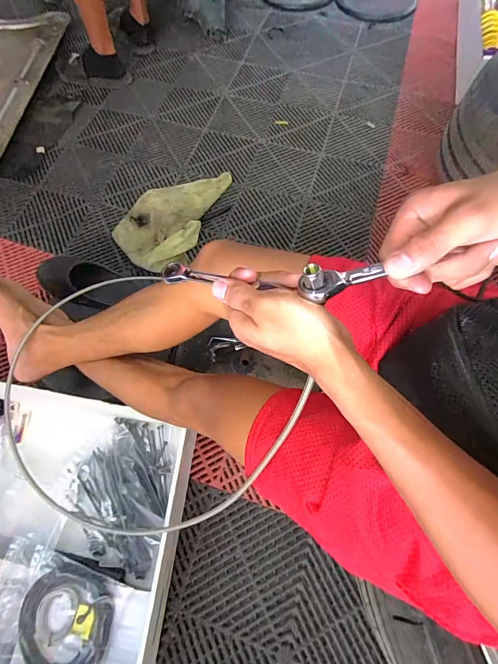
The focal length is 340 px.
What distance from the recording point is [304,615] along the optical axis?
635mm

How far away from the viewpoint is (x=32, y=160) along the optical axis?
3.357ft

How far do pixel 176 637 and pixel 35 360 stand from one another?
0.544 metres

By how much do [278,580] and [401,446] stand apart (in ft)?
1.861

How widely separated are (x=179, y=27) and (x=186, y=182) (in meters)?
0.747

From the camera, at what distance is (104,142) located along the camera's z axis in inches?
42.84

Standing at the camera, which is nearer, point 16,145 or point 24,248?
point 24,248

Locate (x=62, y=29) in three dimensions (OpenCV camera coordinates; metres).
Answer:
(-0.753, -1.221, 1.267)

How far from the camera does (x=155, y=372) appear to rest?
58.9cm

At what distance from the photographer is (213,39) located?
1.257m

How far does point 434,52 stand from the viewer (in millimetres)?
1286

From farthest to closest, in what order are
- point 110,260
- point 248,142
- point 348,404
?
1. point 248,142
2. point 110,260
3. point 348,404

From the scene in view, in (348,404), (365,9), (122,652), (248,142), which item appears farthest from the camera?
(365,9)

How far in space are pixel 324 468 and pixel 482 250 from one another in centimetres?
26.2

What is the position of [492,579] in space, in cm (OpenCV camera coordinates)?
(13.6, 13.8, 20.6)

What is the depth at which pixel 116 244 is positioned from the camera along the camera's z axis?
912 mm

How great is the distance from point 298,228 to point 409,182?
38.7 centimetres

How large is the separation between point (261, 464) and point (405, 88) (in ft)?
4.757

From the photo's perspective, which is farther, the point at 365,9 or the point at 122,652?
the point at 365,9

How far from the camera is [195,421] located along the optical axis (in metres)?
0.517

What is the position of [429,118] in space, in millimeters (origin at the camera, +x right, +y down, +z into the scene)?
(625, -743, 1153)

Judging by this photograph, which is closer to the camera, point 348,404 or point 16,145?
point 348,404

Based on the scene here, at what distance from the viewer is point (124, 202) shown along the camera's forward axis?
975mm
